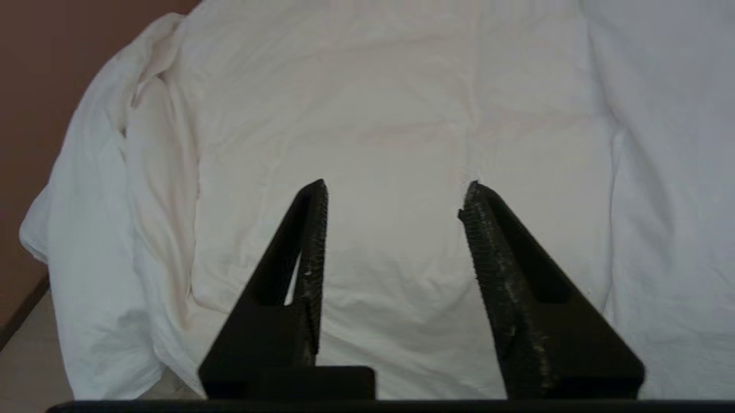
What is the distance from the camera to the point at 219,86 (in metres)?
0.847

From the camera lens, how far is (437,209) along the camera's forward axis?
1.613 feet

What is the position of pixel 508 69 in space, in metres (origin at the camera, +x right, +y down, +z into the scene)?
(0.228, -0.227, 0.609)

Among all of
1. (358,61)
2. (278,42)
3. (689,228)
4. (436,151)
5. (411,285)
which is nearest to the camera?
(689,228)

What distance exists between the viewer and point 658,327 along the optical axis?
36.4cm

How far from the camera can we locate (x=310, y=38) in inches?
34.47

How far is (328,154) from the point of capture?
1.961ft

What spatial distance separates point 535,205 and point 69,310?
27.86 inches

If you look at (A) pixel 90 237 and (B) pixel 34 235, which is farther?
(B) pixel 34 235

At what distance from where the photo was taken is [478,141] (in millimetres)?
530

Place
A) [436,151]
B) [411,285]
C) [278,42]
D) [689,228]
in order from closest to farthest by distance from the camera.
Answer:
[689,228]
[411,285]
[436,151]
[278,42]

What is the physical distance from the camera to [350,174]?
560 millimetres

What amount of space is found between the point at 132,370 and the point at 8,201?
134.6cm

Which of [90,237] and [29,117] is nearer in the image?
[90,237]

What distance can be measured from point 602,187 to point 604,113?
0.420ft

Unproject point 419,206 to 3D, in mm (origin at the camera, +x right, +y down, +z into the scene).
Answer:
(66, -1, 502)

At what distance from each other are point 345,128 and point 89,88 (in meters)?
0.639

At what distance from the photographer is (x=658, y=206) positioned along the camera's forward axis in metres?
0.379

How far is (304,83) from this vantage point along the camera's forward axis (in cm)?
75.9

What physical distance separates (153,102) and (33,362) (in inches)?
46.90

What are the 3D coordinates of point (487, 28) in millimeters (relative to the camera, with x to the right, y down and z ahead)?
(222, -339, 700)

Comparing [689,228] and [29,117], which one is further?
[29,117]

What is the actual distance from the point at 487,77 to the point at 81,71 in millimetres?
1869
